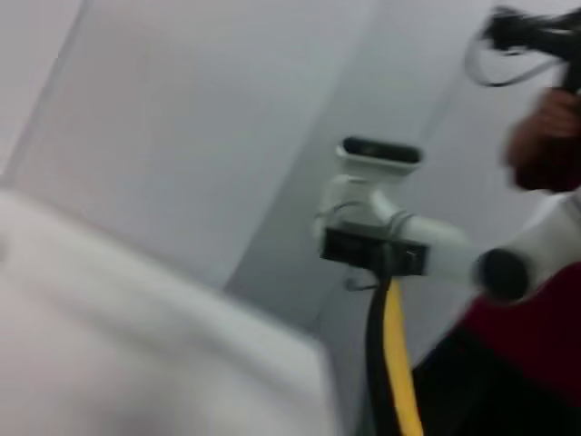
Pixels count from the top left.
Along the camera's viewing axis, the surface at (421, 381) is 1.062 metres out.
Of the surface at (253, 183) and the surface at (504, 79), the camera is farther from the surface at (504, 79).
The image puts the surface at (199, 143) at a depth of 0.908 metres.
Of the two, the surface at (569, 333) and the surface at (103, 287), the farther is the surface at (569, 333).
